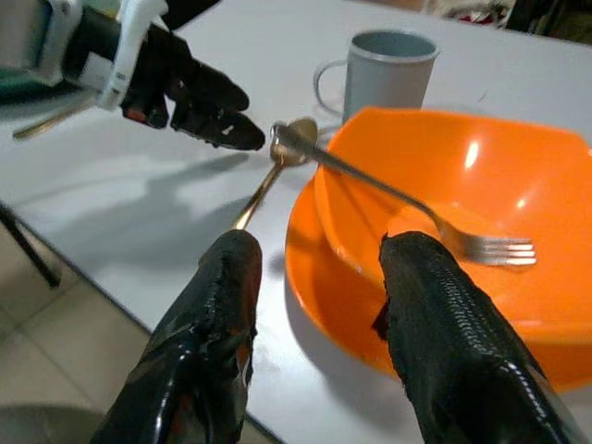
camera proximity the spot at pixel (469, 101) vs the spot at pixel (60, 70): the spot at pixel (60, 70)
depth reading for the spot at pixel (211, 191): 0.321 meters
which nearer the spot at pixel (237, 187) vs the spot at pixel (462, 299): the spot at pixel (462, 299)
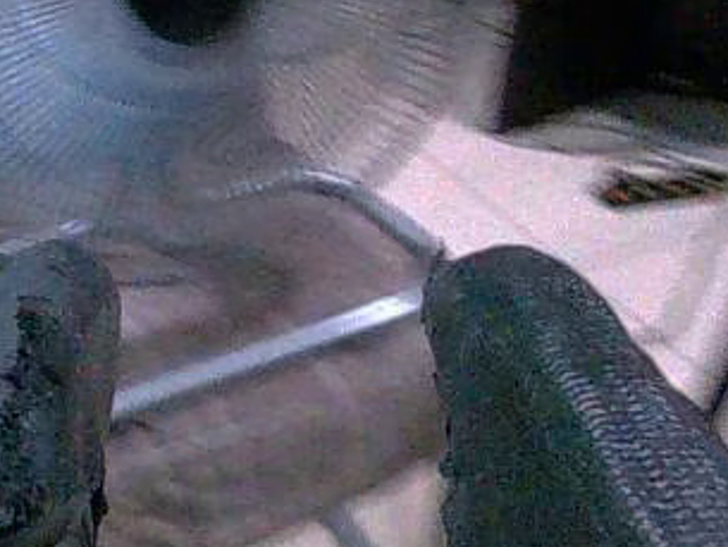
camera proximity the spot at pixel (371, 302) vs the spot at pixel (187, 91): the spot at pixel (187, 91)
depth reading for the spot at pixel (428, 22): 0.627 meters
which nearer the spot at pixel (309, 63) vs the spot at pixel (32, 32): the spot at pixel (32, 32)
